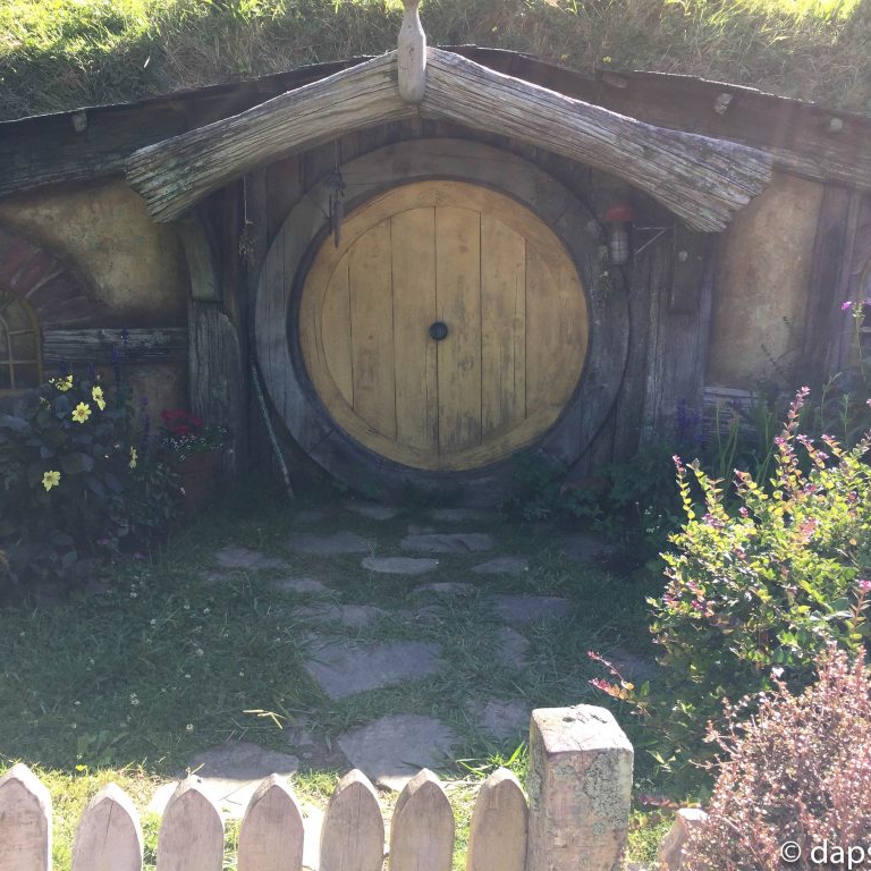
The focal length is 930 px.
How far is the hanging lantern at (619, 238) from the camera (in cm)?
542.6
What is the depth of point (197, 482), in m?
5.383
